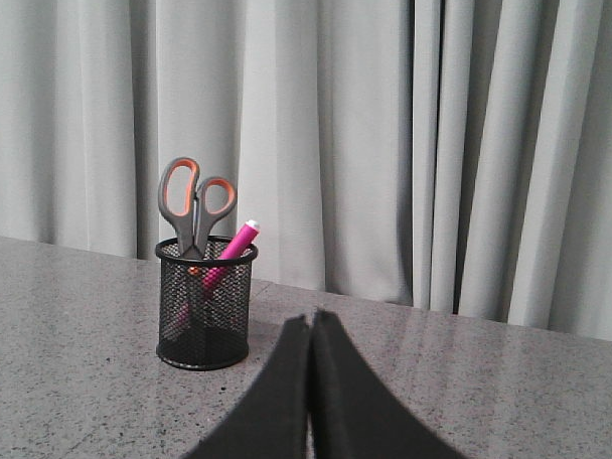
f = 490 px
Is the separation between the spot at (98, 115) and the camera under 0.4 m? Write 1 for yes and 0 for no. 0
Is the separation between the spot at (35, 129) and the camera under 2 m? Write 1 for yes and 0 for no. 1
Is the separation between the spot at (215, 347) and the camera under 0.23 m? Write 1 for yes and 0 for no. 0
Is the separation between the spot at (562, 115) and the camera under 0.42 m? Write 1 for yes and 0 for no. 0
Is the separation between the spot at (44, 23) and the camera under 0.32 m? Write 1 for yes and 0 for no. 0
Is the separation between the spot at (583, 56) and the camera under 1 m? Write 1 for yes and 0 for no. 1
